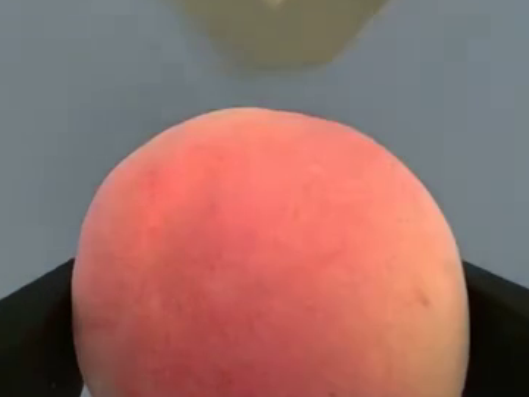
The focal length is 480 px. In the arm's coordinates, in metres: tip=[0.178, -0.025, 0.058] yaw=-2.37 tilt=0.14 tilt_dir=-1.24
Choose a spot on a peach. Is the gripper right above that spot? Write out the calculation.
Peach: at (269, 288)
Spot straight below the gripper: (256, 267)
Gap right in the image ≈ -0.004 m
Gap up in the image ≈ 0.012 m, ignoring height (the point only appears below the landing spot because of the viewpoint)
Image right, in the arm's axes = (cos(yaw), sin(yaw)) = (cos(-2.37), sin(-2.37)) = (-0.717, -0.697)
Image up, in the arm's axes = (-sin(yaw), cos(yaw)) = (0.697, -0.717)
Move = gap right · image right + gap up · image up = -0.004 · (-0.717, -0.697) + 0.012 · (0.697, -0.717) = (0.011, -0.006) m
Goal = tip + move = (0.178, -0.025) + (0.011, -0.006) = (0.189, -0.031) m
Length of the move = √(0.011² + (-0.006)²) = 0.013 m
Lined up (within 0.02 m)? 0.013 < 0.02, so yes
